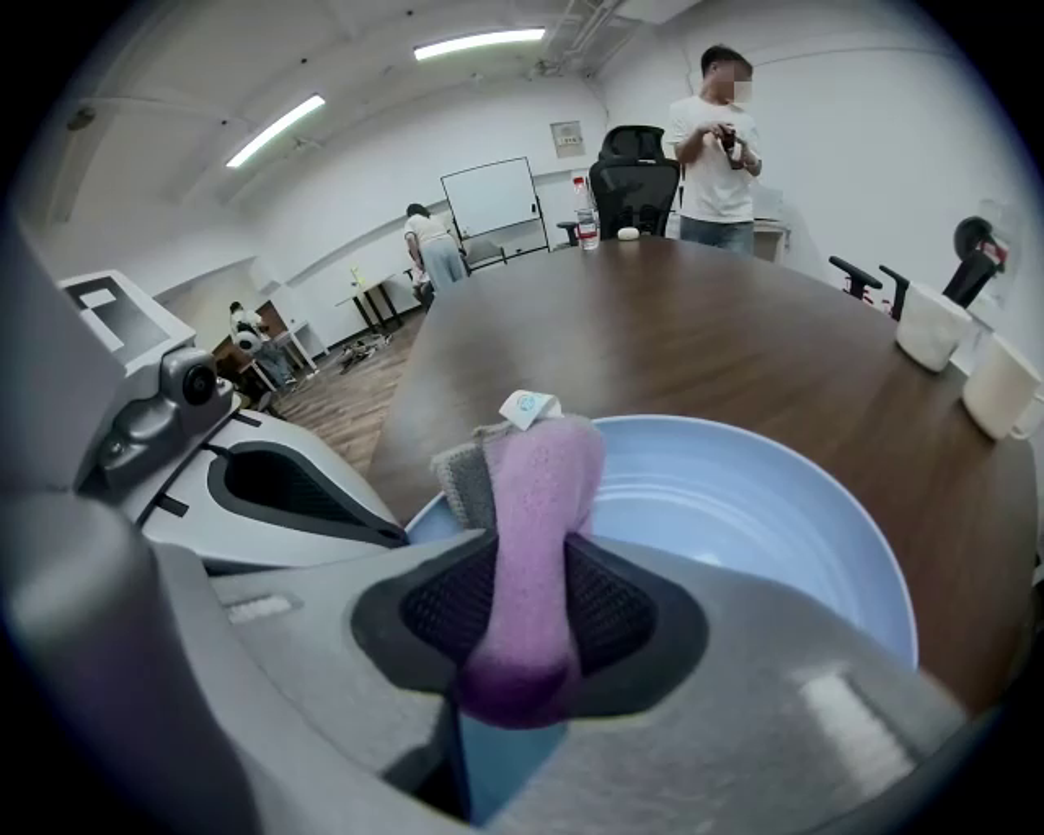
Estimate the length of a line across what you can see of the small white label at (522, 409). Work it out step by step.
True size ≈ 2.7 cm
Endpoints: (505, 417), (554, 396)
Apparent size = √((554 - 505)² + (417 - 396)²) = 53 px
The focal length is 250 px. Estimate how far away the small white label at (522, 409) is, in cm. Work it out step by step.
Distance = focal length · true size / apparent size = 250 · 2.7 / 53 = 12.7 cm
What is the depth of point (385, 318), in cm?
370.3
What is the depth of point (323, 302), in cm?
327.6
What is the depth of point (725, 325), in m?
0.239
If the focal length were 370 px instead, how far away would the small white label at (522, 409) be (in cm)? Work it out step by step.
Distance = focal length · true size / apparent size = 370 · 2.7 / 53 = 18.8 cm
